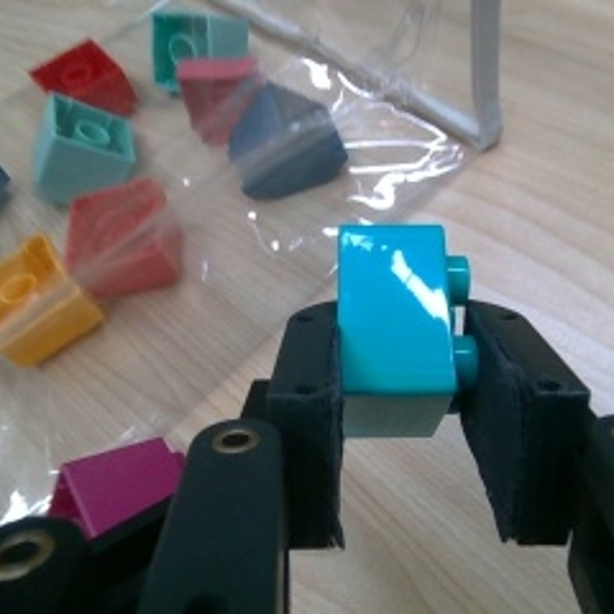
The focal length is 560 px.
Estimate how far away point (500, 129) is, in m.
0.215
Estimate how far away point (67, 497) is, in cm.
15.2
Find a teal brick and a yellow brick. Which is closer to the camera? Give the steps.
Teal brick: at (395, 323), depth ≈ 9.6 cm
Yellow brick: at (26, 300), depth ≈ 18.3 cm
Compare the depths: 9.6 < 18.3
Answer: teal brick
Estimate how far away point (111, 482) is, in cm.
14.7
